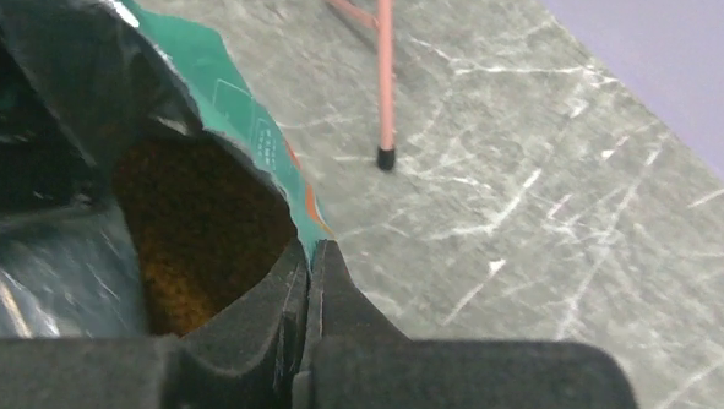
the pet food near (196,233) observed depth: 7 inches
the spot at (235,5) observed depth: 23 inches
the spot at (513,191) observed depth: 23 inches
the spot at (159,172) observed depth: 7 inches
